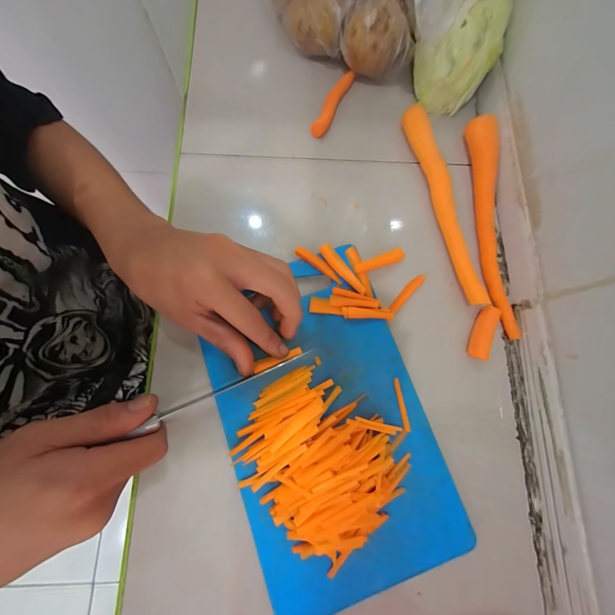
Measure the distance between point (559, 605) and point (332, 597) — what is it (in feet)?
0.531

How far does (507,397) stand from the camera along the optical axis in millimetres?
219

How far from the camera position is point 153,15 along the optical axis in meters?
0.346

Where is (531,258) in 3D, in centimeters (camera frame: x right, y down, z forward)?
(18.6, -4.1, 21.7)

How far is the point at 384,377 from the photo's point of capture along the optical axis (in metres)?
0.208

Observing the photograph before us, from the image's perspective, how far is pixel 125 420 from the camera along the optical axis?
0.525ft

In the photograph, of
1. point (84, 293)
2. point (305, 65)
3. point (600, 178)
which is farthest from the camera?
point (305, 65)

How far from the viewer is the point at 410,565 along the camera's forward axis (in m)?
0.181

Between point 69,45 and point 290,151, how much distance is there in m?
0.419

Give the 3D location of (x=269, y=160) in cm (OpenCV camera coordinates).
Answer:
(-3.7, -14.3, 25.4)

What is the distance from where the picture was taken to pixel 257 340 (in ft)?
0.611

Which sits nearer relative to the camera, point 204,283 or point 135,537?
point 204,283

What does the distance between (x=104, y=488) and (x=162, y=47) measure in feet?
1.766

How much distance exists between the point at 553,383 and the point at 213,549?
0.932ft

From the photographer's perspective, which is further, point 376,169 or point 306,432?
point 376,169

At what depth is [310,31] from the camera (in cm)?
24.9

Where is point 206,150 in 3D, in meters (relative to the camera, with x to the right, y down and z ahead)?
(-0.097, -0.150, 0.250)

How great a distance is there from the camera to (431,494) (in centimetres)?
18.9

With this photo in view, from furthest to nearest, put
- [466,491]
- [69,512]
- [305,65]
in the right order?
1. [305,65]
2. [466,491]
3. [69,512]

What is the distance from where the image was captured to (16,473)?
0.420ft

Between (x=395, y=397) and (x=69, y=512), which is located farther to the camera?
(x=395, y=397)

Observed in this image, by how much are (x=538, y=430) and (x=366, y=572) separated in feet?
0.544

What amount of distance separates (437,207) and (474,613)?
31.3 centimetres
